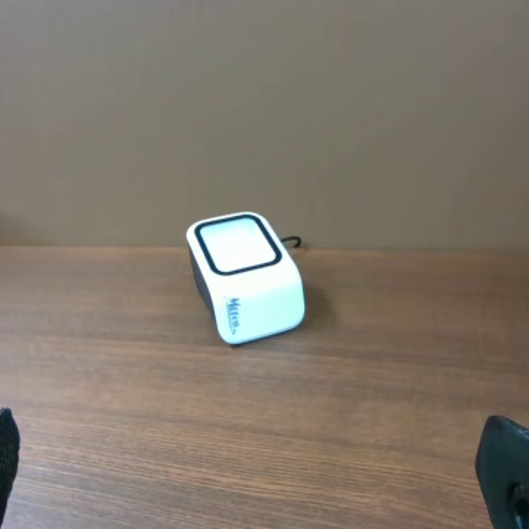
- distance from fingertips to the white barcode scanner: 0.35 m
